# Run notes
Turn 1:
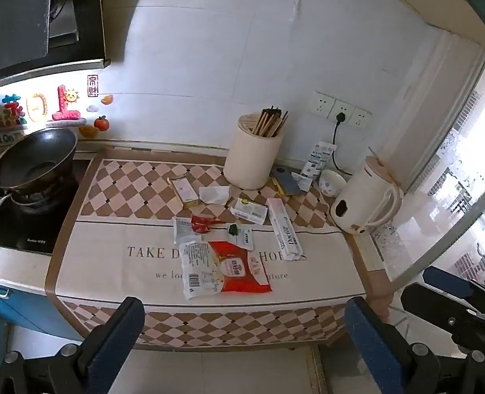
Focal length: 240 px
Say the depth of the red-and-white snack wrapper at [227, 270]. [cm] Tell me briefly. Close to 57.1cm.
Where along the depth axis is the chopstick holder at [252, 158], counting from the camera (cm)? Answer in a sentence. I'd say 73.8cm.
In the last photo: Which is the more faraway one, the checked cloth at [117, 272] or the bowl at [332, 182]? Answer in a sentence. The bowl is more distant.
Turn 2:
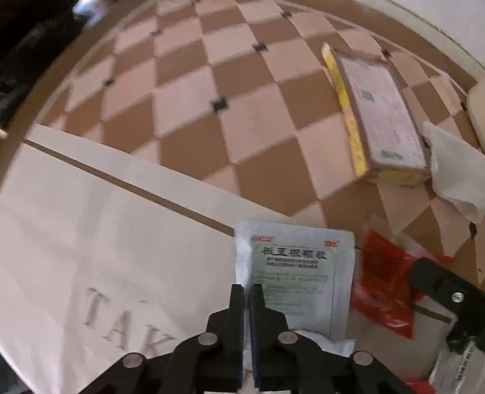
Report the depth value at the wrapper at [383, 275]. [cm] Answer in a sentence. The camera is 13.3cm from the wrapper at [383, 275].
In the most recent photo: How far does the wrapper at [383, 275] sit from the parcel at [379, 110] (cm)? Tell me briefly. Straight line: 12.6cm.
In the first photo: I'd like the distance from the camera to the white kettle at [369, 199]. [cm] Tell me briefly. Around 69.0cm.
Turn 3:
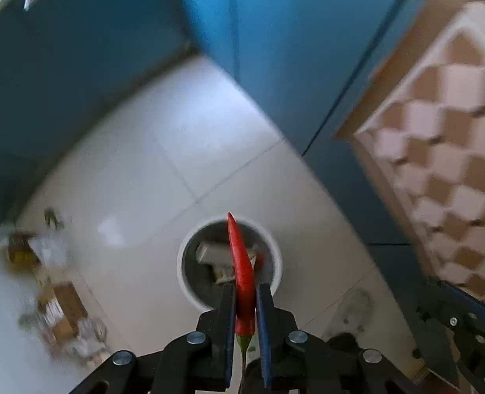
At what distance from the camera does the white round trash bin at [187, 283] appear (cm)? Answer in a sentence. It's 55.7cm away.
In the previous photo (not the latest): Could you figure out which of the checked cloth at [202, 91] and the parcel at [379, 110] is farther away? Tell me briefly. The checked cloth.
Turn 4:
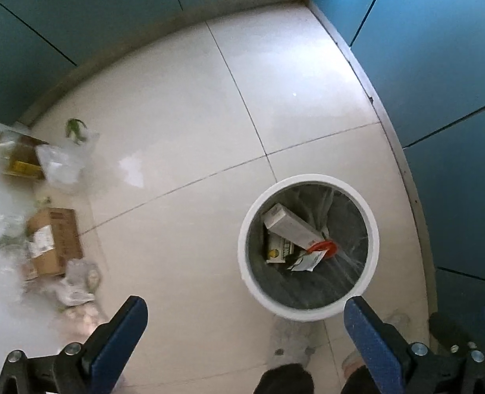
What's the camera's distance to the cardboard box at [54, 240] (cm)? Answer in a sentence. It's roughly 52.1cm from the lens.
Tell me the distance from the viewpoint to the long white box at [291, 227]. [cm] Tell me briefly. Depth: 46.4cm.
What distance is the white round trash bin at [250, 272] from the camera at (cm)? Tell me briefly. Close to 39.1cm.
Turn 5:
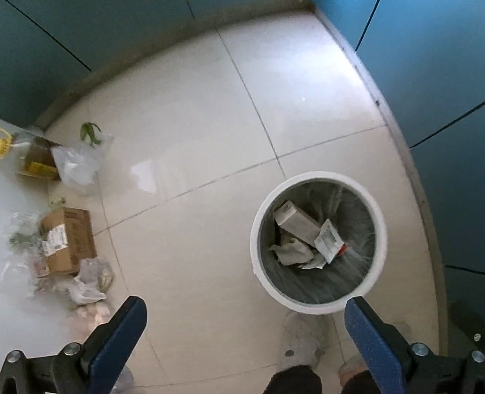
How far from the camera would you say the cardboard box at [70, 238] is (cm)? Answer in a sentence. It's roughly 51.2cm from the lens.
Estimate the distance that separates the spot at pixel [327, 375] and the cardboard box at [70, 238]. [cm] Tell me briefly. approx 76.5cm
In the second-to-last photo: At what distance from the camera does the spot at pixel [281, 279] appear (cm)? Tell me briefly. Somewhere near 51.5cm.
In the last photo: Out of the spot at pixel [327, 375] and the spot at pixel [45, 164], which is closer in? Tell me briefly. Going with the spot at pixel [327, 375].
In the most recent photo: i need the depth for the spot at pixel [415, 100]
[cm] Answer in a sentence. It's about 39.2cm away.
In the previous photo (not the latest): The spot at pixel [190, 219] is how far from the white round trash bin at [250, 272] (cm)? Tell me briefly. Just about 31.2cm.
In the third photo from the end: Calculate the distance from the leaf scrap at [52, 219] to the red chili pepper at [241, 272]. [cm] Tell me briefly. Straight line: 112.5cm.
